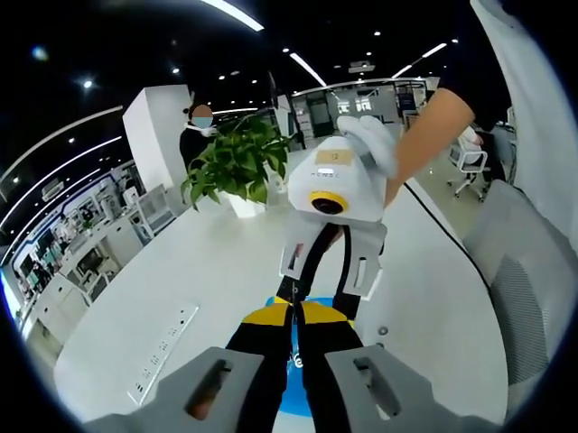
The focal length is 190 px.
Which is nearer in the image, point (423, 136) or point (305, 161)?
point (305, 161)

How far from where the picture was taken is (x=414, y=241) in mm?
352

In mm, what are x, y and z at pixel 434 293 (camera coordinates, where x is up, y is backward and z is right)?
(-127, -232, 236)

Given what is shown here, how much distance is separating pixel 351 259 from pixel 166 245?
30.49 inches

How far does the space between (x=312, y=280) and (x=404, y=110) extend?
6242 millimetres

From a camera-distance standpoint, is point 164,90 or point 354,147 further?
point 164,90

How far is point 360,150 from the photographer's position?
4.64 inches

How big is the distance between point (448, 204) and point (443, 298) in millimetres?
2007

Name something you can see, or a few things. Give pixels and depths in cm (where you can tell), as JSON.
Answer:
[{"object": "potted plant", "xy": [237, 163], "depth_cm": 50.2}, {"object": "mesh office chair", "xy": [519, 298]}]

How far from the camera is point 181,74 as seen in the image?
2.23 meters

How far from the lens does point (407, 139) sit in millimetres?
186

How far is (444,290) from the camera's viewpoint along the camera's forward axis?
22.7 centimetres

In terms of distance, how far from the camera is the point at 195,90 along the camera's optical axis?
2.93 metres

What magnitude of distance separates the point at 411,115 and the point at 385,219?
18.421ft

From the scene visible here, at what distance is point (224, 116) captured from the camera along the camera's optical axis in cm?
436.7

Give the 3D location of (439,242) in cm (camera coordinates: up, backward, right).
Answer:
(-5.5, -32.0, 31.8)

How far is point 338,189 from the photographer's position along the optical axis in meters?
0.11

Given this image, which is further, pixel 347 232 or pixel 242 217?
pixel 242 217
